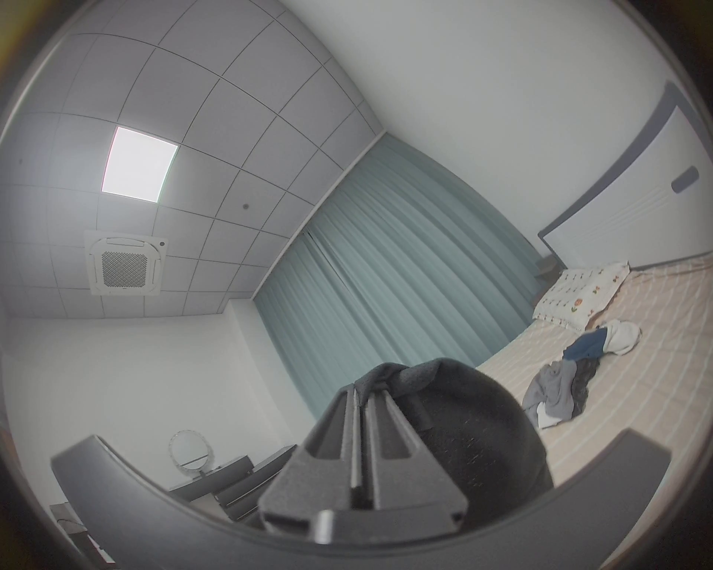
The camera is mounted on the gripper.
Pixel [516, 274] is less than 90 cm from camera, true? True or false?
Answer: False
